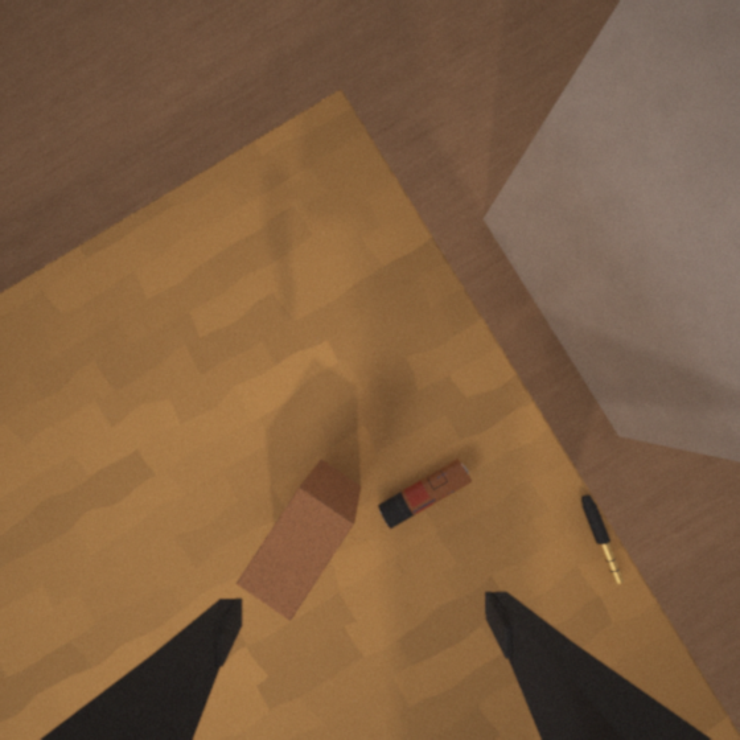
(1) How far back from the lens is the battery at [424, 493]? [inches]
Solution: 11.0 in
(2) Report the depth difference of point [432, 147] with respect to point [667, 235]. [inches]
Solution: 18.6 in
(3) Now determine: the box at [303, 541] or point [127, 190], which is farther from the camera?
Solution: Point [127, 190]
(4) How far is the plug at [601, 535] from where the picture was taken? [inches]
Solution: 11.2 in
(5) If I'm looking through this camera, how far away is point [237, 547]? [inches]
Solution: 11.7 in
(6) Checking: how far is point [177, 271] from my camera right now? [inches]
Solution: 12.1 in
(7) Give the depth of point [169, 201] relative to the camera. [inches]
Solution: 12.2 in
